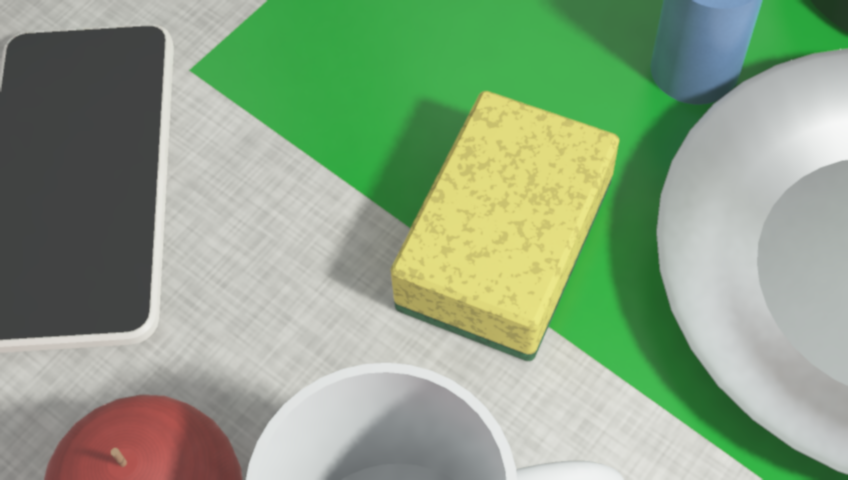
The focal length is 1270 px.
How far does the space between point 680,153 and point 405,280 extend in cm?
12.1

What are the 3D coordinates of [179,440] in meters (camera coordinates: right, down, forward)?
(-0.078, 0.064, 0.407)

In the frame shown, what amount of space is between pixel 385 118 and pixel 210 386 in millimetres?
136

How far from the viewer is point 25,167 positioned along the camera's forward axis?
0.517 m

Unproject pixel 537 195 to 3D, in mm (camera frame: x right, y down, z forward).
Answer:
(42, -17, 474)

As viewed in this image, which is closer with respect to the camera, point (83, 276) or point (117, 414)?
point (117, 414)

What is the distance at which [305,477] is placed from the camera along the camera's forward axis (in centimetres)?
42.4

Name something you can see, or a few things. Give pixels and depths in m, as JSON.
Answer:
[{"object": "phone", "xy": [83, 185], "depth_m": 0.512}]

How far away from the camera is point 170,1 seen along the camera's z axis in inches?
22.36

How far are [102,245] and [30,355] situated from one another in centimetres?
5.0

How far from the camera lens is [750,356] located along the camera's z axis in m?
0.461

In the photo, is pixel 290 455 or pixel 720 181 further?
pixel 720 181

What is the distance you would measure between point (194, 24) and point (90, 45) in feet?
0.151

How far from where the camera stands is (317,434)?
16.04 inches

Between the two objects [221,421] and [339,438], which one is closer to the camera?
[339,438]

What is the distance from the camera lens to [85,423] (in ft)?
1.357

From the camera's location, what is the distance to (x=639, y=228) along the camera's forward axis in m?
0.503

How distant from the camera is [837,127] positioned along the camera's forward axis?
51.3cm
